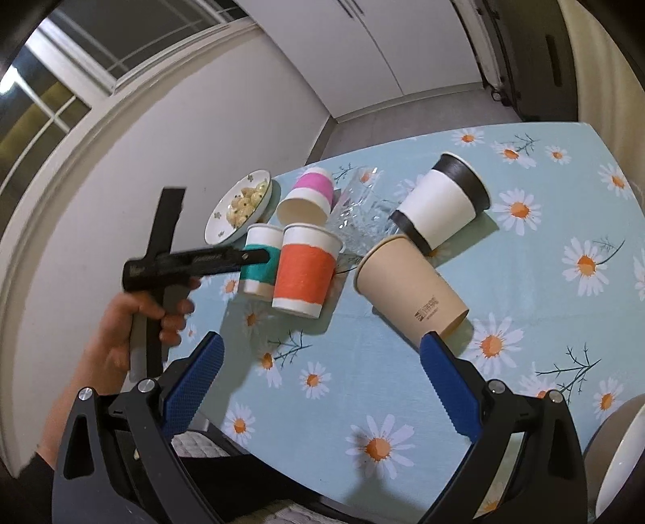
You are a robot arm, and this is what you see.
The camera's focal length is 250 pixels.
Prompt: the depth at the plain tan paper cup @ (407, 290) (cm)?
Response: About 18 cm from the camera.

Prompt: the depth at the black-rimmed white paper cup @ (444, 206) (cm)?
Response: About 20 cm from the camera.

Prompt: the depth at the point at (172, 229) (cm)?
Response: About 23 cm from the camera.

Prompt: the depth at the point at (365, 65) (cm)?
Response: About 103 cm from the camera.

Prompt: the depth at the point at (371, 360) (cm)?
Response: About 22 cm from the camera.

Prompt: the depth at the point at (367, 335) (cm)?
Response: About 24 cm from the camera.

